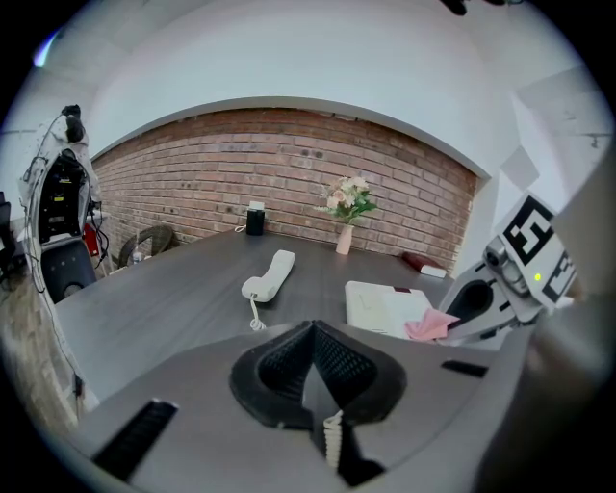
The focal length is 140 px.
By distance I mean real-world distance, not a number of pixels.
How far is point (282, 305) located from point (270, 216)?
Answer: Around 23.6 in.
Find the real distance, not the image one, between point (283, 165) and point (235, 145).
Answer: Around 12.5 in.
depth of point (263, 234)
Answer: Around 27.9 in.
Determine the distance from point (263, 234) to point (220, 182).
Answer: Around 16.6 in.
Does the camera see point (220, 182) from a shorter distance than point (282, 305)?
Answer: No.
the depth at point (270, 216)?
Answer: Around 30.0 in.
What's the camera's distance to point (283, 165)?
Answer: Around 27.0 in.
